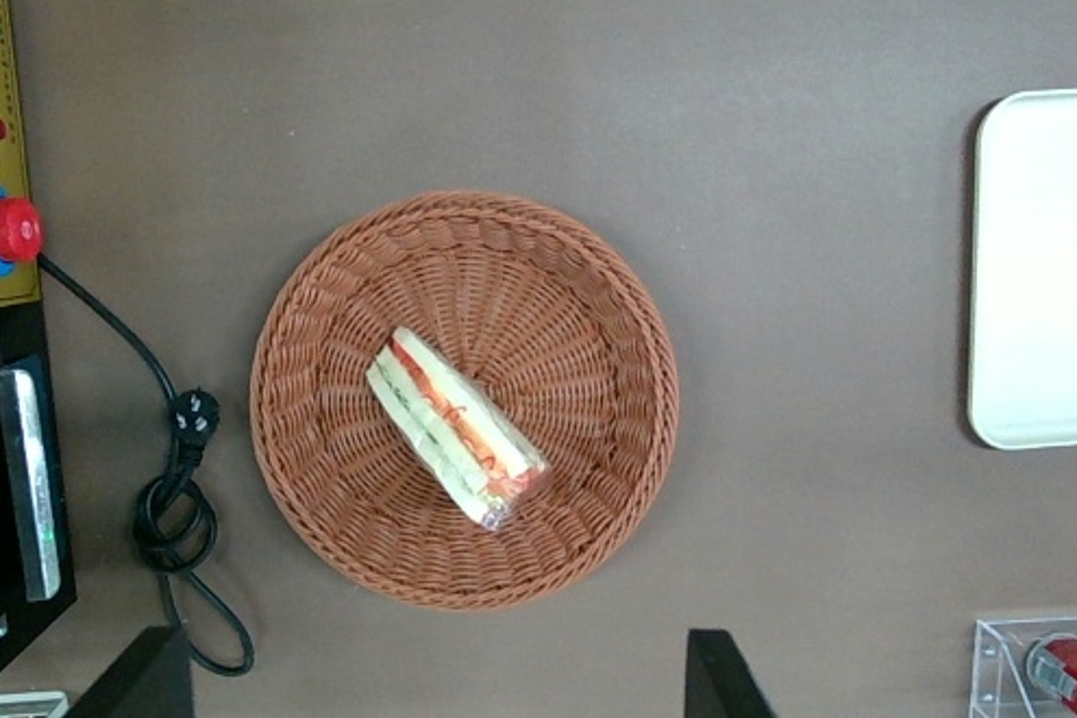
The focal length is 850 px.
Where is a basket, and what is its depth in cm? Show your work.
Pixel: (329, 512)
Endpoints: (251, 400), (677, 400)
Apparent size = 677 - 251 = 426 px
Physical size ~ 28.9 cm
Distance = focal length * physical size / apparent size = 850 * 28.9 / 426 = 57.7 cm
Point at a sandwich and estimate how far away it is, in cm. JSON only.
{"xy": [457, 429], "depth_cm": 53.5}
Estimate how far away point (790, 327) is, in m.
0.63
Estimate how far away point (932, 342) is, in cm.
63.6
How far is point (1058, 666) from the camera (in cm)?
65.8
